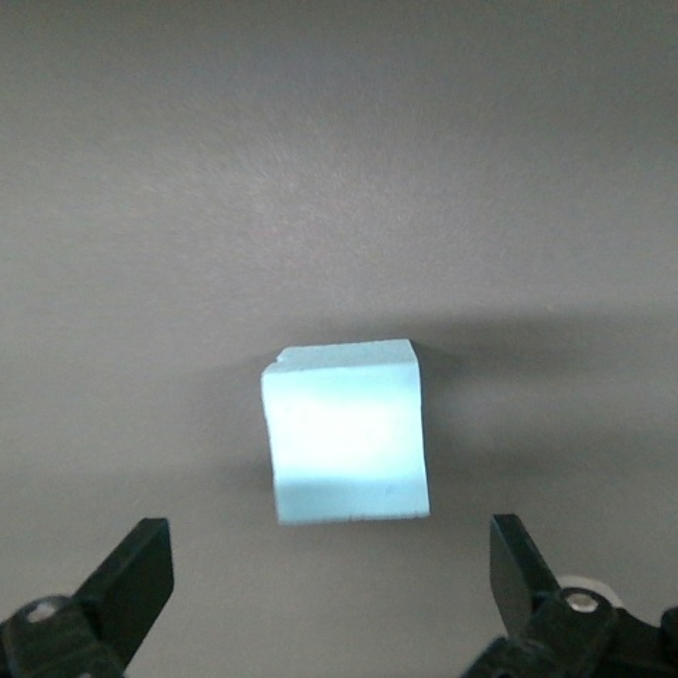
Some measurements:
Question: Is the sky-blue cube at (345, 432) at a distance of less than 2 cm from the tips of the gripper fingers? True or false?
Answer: False

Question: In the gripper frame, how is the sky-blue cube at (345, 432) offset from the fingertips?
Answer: Right by 0.2 cm / up by 2.7 cm / forward by 4.0 cm

